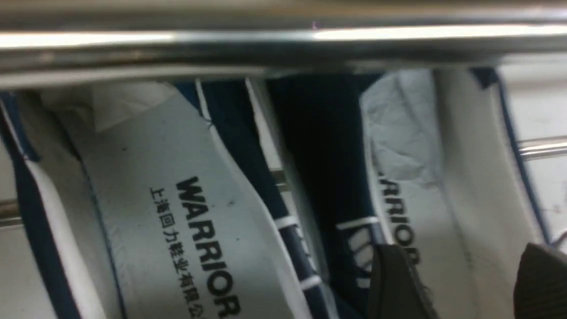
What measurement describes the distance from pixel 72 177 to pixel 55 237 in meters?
0.033

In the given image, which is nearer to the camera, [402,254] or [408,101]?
[402,254]

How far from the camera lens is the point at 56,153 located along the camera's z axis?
13.3 cm

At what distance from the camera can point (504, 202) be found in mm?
159

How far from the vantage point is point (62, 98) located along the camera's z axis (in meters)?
0.151

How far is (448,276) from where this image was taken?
0.180 meters

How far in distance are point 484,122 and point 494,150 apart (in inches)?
0.40

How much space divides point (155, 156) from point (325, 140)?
6.0cm

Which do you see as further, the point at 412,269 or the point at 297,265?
the point at 297,265

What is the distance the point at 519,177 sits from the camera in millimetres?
151

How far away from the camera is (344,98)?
147mm

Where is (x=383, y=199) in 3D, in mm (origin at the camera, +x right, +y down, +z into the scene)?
(40, 16, 179)

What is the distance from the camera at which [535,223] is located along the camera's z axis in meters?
0.150

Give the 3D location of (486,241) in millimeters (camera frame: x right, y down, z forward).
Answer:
(80, 32, 176)

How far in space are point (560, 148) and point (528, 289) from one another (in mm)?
271

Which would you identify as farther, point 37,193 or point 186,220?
point 186,220

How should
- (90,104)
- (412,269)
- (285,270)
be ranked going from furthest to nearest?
(90,104) → (285,270) → (412,269)

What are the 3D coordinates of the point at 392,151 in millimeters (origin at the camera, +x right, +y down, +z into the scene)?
(43, -3, 177)

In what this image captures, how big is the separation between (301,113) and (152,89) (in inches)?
2.07

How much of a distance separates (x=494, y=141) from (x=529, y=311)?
6.5 cm

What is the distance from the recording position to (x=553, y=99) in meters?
0.344

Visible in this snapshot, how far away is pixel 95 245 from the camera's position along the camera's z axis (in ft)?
0.446

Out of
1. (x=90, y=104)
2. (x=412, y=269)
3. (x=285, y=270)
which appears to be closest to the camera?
(x=412, y=269)
